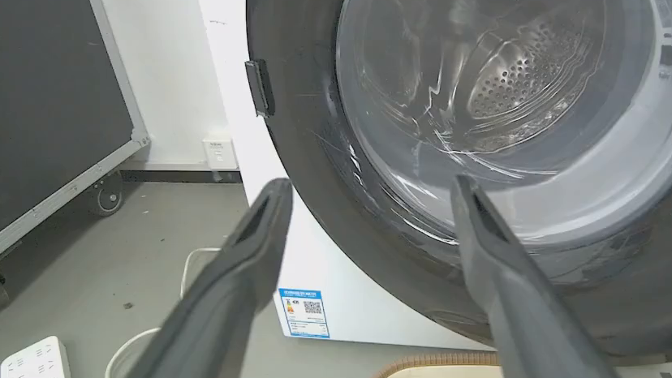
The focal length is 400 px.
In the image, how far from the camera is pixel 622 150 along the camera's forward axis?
0.403m

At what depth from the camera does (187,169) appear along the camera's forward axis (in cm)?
127.6

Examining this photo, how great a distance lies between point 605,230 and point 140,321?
81.6 centimetres

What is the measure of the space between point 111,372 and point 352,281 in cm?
46.2

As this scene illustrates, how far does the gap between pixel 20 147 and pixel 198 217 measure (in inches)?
16.01

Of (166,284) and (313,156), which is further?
(166,284)

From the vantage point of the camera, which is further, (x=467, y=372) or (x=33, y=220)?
(x=33, y=220)

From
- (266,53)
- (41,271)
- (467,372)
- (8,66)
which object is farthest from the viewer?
(41,271)

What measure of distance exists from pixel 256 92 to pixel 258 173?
12.5 cm

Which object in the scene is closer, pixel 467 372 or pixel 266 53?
pixel 266 53

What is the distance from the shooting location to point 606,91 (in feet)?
1.270

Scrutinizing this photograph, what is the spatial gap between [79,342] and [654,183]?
3.150ft

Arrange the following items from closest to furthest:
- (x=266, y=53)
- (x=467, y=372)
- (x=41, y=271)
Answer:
(x=266, y=53)
(x=467, y=372)
(x=41, y=271)

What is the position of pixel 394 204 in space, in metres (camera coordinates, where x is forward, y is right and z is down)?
(0.467, 0.068, 0.018)

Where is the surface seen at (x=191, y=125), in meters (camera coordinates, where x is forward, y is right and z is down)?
(1.185, -0.416, -0.185)

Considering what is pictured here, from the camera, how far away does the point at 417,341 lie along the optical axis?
24.46 inches

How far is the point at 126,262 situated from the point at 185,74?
0.501m

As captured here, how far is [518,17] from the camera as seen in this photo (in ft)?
1.261

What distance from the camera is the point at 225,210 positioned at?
1.121 m

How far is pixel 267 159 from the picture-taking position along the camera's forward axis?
1.645 feet

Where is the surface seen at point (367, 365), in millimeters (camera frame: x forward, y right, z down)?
(646, 50, 281)

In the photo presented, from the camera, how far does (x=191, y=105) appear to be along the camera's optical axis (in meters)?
1.150

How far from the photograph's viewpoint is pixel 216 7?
42.1 centimetres
